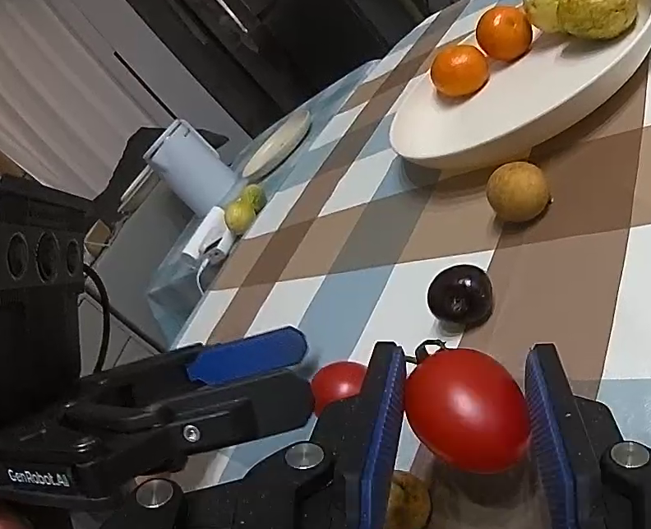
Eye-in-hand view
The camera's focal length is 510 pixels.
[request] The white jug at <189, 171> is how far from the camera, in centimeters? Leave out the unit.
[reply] 127
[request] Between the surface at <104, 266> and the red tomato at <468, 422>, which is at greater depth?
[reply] surface at <104, 266>
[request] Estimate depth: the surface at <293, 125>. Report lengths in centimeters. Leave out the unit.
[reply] 116
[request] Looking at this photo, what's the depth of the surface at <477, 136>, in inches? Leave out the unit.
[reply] 12
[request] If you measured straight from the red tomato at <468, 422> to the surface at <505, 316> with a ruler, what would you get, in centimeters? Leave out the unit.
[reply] 9
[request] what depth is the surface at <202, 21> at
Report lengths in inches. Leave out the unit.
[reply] 114
